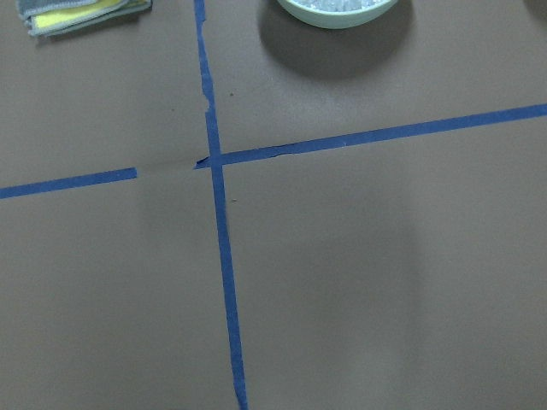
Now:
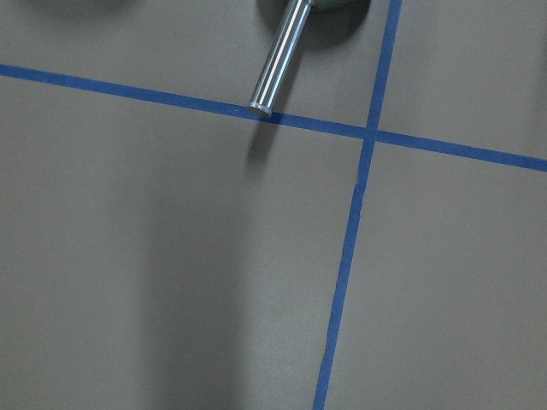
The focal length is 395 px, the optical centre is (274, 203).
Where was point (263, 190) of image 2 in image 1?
out of view
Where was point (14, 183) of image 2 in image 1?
[344, 256]
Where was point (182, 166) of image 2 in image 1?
[515, 182]
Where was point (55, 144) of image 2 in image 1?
[374, 203]
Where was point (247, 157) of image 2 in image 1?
out of view
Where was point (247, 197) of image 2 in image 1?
out of view
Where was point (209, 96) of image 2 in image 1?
[515, 104]
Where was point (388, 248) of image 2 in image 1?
out of view
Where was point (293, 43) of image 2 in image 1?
out of view
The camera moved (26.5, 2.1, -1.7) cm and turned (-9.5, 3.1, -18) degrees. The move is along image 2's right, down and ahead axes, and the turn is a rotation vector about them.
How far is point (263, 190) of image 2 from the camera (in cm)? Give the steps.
Match in image 1: out of view, so can't triangulate
Estimated depth ≈ 34.5 cm
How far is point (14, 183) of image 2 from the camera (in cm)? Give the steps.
Match in image 1: (344, 256)
Lens distortion: small
Without the rotation = (344, 256) rotated by (9.5, -3.1, 18) degrees = (312, 206)
Shift in x = 312 - 14 = 298 px
Pixels from centre = 312 - 274 = 38 px
Depth = (focal length × move right - pixels from centre × move ahead) / shift = (395 × 26.5 - 38 × (-1.7)) / 298 = (10467.5 - (-64.6)) / 298 = 10532.1 / 298 = 35.3 cm
